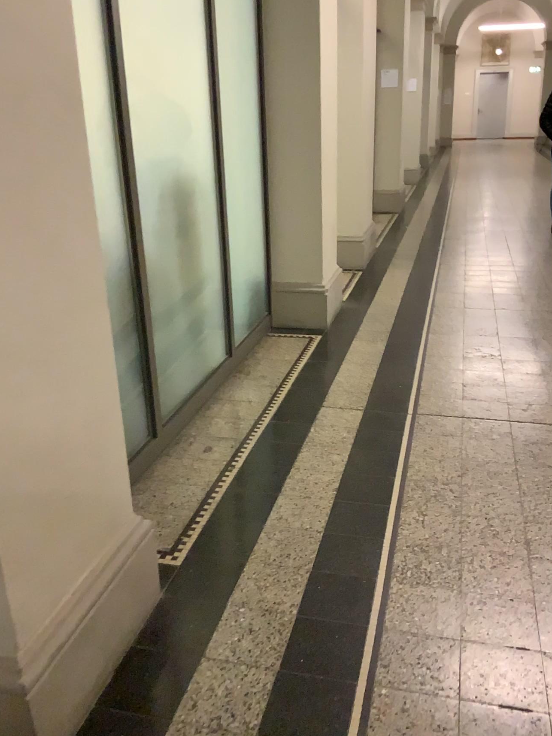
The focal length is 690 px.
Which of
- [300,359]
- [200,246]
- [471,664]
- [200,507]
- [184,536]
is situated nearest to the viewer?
[471,664]

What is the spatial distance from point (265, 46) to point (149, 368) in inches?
90.6

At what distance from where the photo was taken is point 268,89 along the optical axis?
4.02 m

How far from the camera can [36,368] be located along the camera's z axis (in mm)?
1404

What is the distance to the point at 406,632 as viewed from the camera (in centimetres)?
183

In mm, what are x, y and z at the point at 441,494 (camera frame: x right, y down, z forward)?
(603, 459, 2487)

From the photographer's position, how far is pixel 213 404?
3306mm

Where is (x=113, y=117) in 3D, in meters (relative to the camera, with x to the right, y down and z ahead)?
(-0.52, -0.81, 2.21)

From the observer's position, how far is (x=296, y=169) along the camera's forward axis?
4129 millimetres

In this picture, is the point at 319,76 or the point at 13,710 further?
the point at 319,76

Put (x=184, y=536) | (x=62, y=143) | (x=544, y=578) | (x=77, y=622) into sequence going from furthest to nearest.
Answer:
1. (x=184, y=536)
2. (x=544, y=578)
3. (x=77, y=622)
4. (x=62, y=143)

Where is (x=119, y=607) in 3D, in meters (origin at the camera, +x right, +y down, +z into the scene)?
(-0.40, 0.61, 1.76)

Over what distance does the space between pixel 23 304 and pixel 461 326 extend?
11.3ft

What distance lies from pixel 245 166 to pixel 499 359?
1834mm

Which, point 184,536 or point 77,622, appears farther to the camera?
point 184,536

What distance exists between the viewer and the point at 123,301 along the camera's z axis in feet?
8.00

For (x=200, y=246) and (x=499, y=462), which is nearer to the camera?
(x=499, y=462)

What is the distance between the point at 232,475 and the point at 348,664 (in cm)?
105

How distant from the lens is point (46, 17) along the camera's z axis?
1.35 metres

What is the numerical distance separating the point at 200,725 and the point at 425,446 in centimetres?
158

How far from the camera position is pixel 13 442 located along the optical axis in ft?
4.42

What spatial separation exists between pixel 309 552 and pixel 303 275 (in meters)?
2.46

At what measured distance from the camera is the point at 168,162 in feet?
9.08
